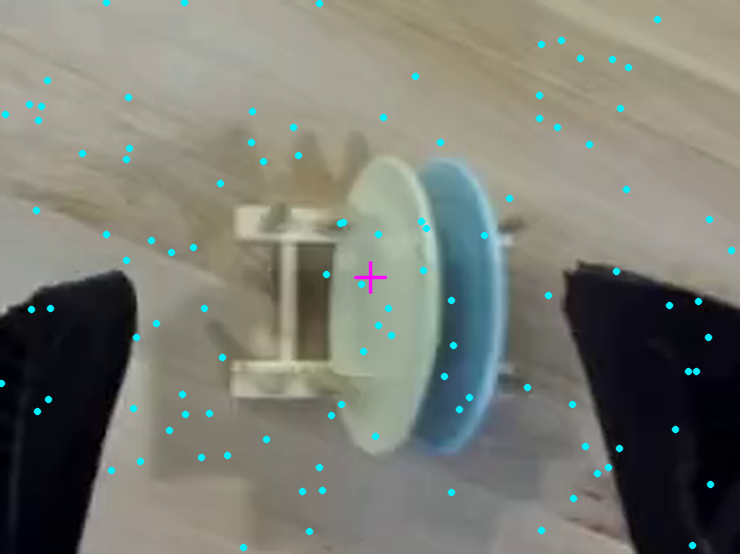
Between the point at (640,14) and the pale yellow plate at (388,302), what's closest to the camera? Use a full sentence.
Comparing how far the point at (640,14) and the pale yellow plate at (388,302) are from the camera, the nearer is the pale yellow plate at (388,302).

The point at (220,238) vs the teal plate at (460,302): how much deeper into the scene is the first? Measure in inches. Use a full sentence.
The distance from the camera to the point at (220,238) minus the distance to the teal plate at (460,302) comes out to 3.1 inches.

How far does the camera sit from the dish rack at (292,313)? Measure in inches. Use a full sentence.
Along the camera's viewing axis, the dish rack at (292,313) is 16.4 inches out.

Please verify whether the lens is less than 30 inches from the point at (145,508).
yes

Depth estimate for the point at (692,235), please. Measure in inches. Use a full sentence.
From where the picture was taken, the point at (692,235) is about 18.4 inches away.

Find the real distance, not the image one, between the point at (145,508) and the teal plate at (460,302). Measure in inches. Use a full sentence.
The distance separating the point at (145,508) and the teal plate at (460,302) is roughly 6.8 inches.

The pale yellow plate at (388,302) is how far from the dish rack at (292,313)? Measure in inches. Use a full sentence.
From the dish rack at (292,313) to the pale yellow plate at (388,302) it is 2.9 inches.

